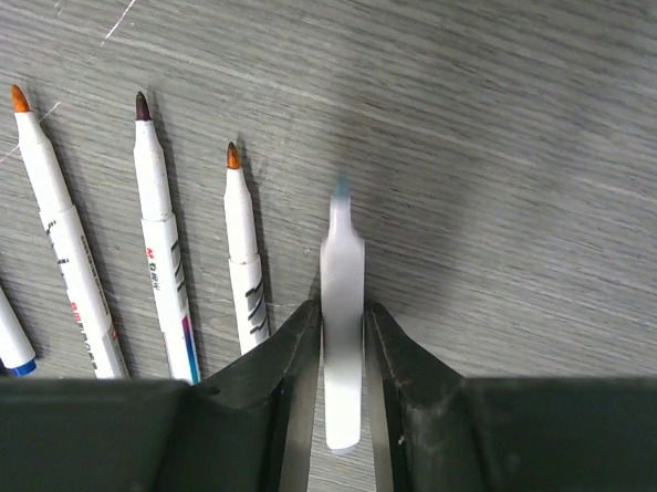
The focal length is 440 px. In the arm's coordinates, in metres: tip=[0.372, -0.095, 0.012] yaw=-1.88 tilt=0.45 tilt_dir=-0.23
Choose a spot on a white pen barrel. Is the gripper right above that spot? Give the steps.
White pen barrel: pixel (64, 231)
Spot straight below the gripper: (341, 311)
Error right in the picture: about -0.087 m
Error up in the picture: about 0.030 m
Picture right, in the arm's axes = (cos(yaw), sin(yaw)) = (cos(-1.88), sin(-1.88)) = (-0.304, -0.953)
Picture up, in the arm's axes = (-sin(yaw), cos(yaw)) = (0.953, -0.304)
Move = error right * picture right + error up * picture up = -0.087 * (-0.304, -0.953) + 0.030 * (0.953, -0.304) = (0.055, 0.074) m
Target = tip + move = (0.372, -0.095) + (0.055, 0.074) = (0.427, -0.021) m
Length of the move = sqrt(0.055^2 + 0.074^2) = 0.092 m
Lined up (within 0.02 m)? 0.092 >= 0.02, so no
